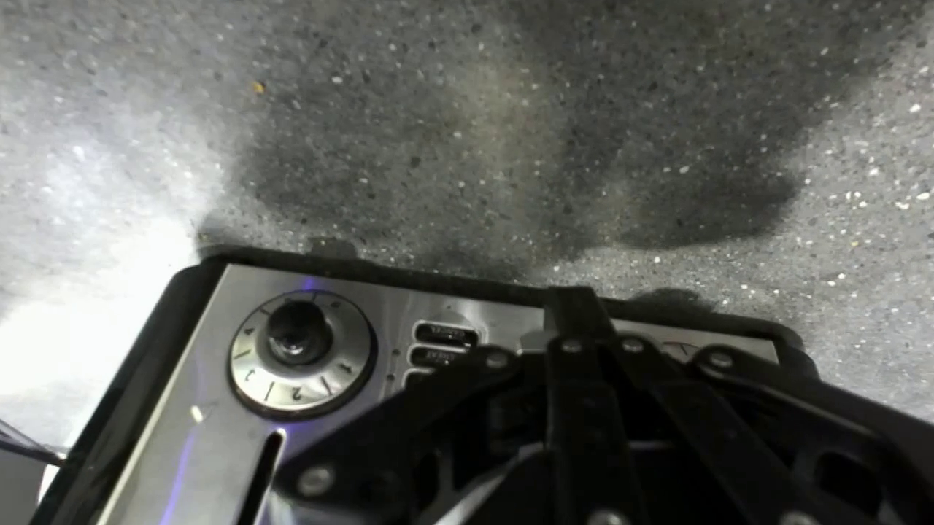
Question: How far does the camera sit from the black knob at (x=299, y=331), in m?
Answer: Around 0.174 m

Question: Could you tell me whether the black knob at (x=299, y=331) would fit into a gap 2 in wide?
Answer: Yes

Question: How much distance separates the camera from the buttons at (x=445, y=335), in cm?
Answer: Around 20.7 cm

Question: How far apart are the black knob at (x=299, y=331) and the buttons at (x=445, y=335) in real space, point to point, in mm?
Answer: Around 57 mm

